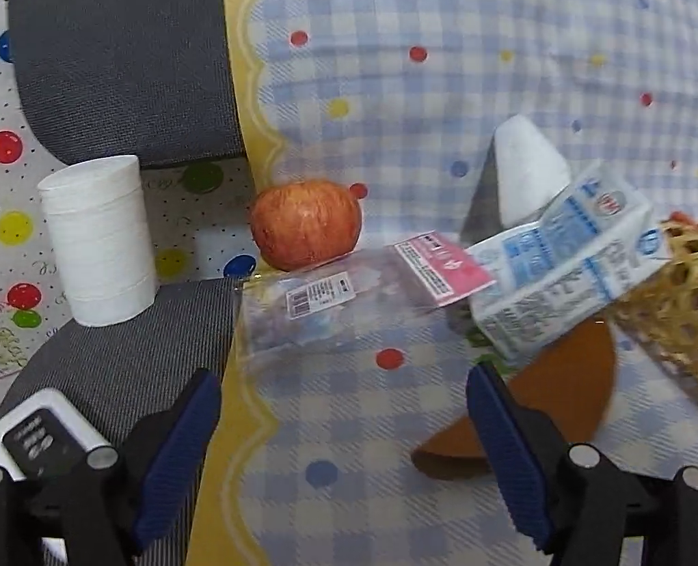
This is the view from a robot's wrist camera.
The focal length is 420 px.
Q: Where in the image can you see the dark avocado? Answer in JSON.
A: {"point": null}
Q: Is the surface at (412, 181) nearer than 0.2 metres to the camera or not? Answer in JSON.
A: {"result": false}
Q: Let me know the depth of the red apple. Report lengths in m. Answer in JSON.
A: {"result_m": 0.286}
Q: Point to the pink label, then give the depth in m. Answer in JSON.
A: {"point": [446, 269], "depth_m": 0.238}
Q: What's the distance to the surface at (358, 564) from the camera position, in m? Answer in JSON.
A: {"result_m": 0.143}
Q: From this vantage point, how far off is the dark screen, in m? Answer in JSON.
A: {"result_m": 0.158}
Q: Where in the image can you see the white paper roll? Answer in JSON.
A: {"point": [97, 240]}
